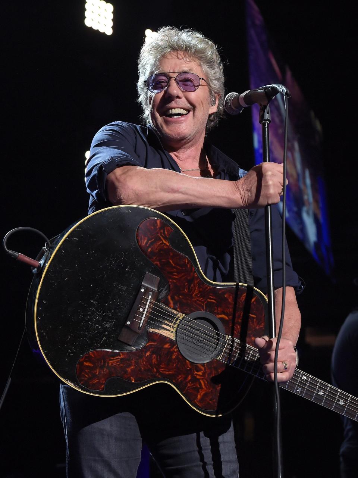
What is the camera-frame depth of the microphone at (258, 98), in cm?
444.6
